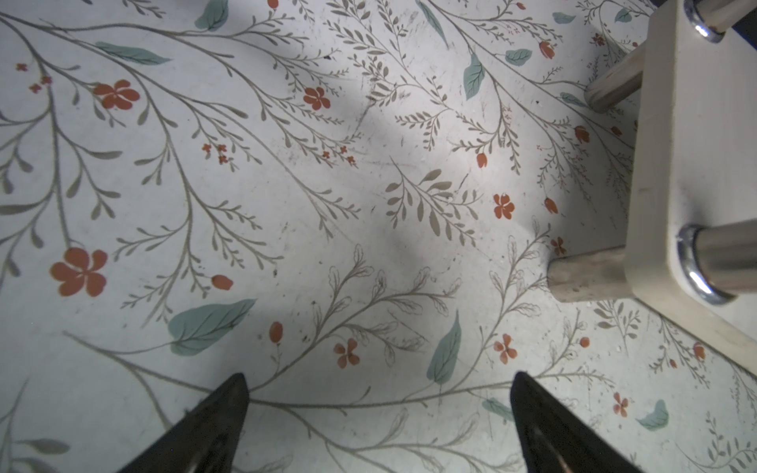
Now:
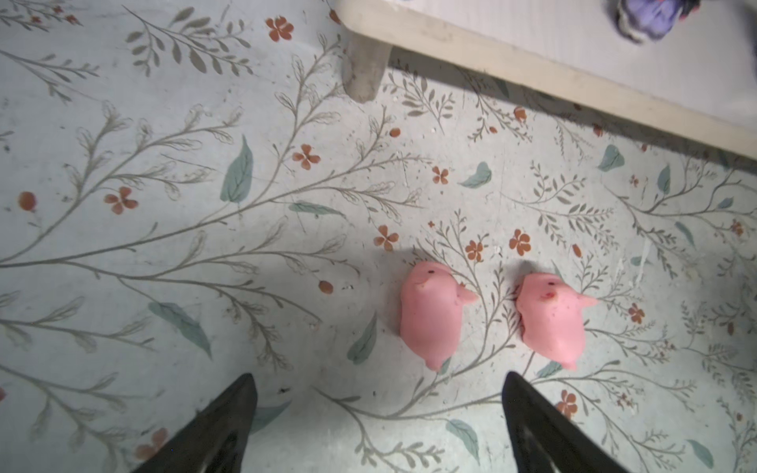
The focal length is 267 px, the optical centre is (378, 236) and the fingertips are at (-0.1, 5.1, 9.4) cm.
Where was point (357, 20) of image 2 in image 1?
[655, 298]
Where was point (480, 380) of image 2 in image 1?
out of view
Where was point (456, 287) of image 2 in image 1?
out of view
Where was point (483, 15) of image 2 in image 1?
out of view
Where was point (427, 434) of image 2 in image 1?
out of view
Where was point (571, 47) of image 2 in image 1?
out of view
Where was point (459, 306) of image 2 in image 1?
out of view
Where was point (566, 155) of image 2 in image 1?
[741, 415]
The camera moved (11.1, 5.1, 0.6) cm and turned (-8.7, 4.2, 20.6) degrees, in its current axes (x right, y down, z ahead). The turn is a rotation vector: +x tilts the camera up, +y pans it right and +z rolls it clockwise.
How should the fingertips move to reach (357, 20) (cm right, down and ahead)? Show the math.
Match in image 1: (655, 298)
Lens distortion: small
Without the rotation = (655, 298) rotated by (8.7, -4.2, -20.6) degrees = (615, 164)
Shift in x = 615 − 357 = 258 px
Pixels from centre = 615 − 378 = 237 px
Depth = (focal length × move right − pixels from centre × move ahead) / shift = (267 × 11.1 − 237 × 0.6) / 258 = (2963.7 − 142.2) / 258 = 2821.5 / 258 = 10.9 cm
Right of the camera ≈ -0.9 cm
Down from the camera ≈ -8.3 cm
From the fingertips = (right, down, depth) − fingertips = (-0.9, -8.3, 10.9) − (-0.1, 5.1, 9.4) = (-0.8, -13.4, 1.5) cm
Between the fingers? no
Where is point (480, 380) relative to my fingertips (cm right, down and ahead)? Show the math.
Match in image 1: out of view, so can't triangulate
Depth ≈ 15.1 cm
Right of the camera ≈ 5.7 cm
Down from the camera ≈ 7.7 cm
From the fingertips = (right, down, depth) − fingertips = (5.7, 7.7, 15.1) − (-0.1, 5.1, 9.4) = (5.8, 2.6, 5.7) cm
Between the fingers? no
